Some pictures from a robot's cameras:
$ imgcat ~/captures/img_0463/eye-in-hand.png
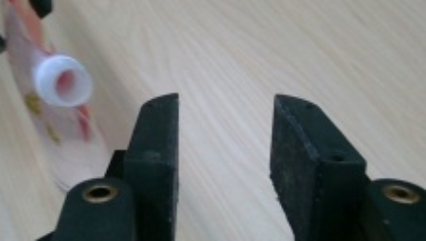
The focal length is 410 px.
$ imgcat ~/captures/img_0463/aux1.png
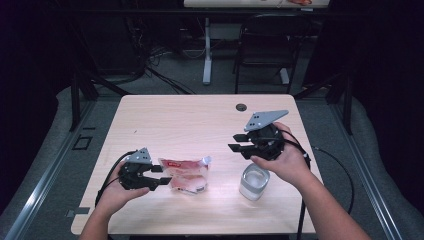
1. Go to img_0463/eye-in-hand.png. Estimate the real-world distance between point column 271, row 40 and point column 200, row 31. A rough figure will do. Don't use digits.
Eight centimetres.
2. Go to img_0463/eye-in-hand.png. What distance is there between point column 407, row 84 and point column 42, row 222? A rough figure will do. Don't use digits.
Thirty-seven centimetres.
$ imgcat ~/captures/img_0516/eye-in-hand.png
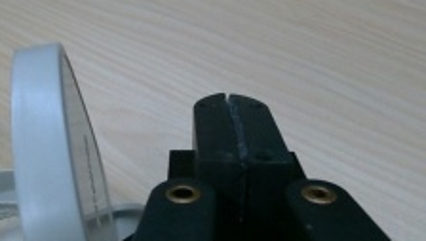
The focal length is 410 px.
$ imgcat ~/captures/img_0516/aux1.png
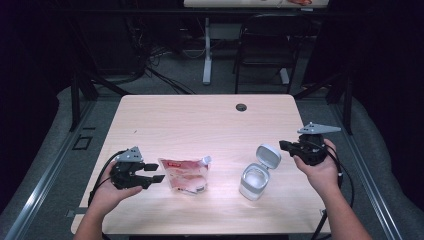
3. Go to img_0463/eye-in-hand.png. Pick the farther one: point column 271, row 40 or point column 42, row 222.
Point column 271, row 40.
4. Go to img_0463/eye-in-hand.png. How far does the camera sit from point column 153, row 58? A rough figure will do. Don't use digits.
Forty-one centimetres.
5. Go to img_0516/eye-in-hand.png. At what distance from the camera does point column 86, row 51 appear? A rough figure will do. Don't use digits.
Thirty-four centimetres.
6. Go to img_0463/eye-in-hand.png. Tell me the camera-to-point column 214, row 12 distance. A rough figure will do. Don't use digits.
Forty-six centimetres.
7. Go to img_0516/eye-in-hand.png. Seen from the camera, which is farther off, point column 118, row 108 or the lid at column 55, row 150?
Point column 118, row 108.
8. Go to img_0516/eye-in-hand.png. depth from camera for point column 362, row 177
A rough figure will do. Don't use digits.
Twenty-eight centimetres.
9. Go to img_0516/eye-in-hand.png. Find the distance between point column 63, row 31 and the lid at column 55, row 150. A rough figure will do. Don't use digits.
Thirty centimetres.
